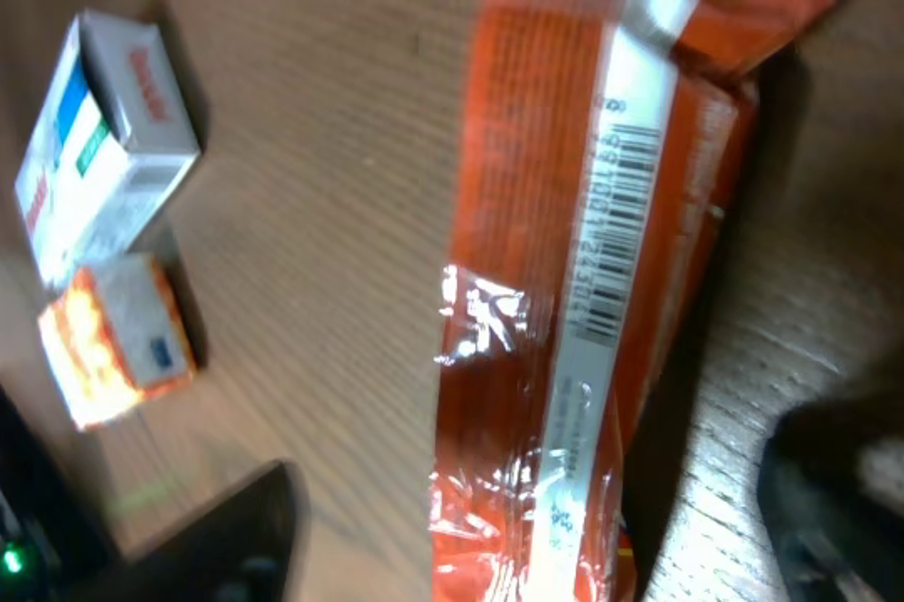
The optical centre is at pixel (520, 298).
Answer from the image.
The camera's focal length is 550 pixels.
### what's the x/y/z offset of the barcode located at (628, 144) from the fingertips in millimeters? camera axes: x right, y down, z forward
(16, -57, -16)

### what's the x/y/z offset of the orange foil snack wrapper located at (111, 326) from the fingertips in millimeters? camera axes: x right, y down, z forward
(-149, -25, 101)

